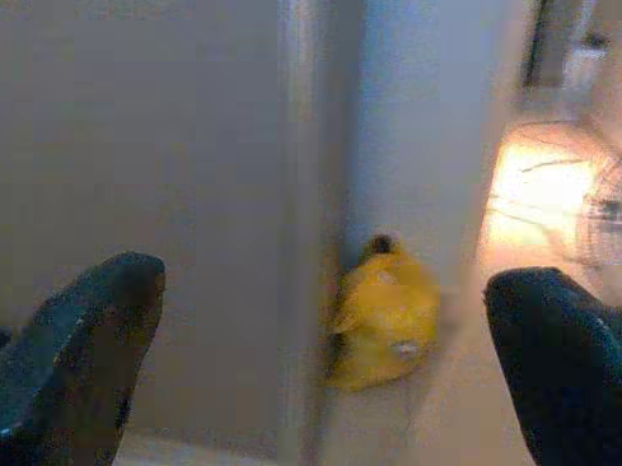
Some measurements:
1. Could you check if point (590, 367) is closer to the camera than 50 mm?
nope
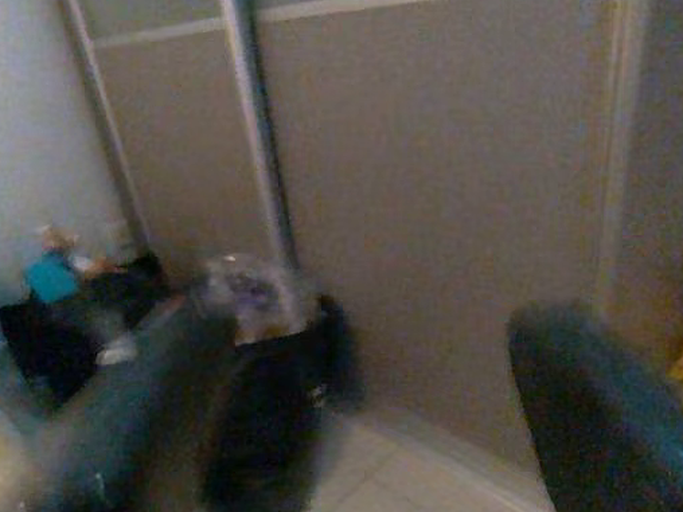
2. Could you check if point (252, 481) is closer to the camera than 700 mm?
nope
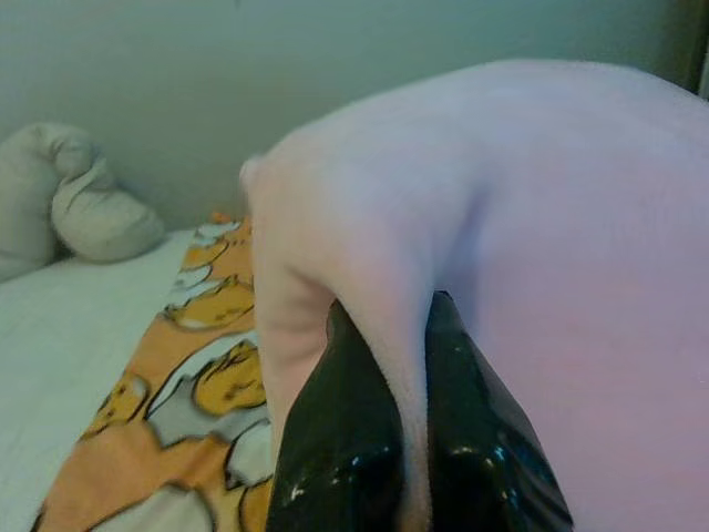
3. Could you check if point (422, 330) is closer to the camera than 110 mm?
yep
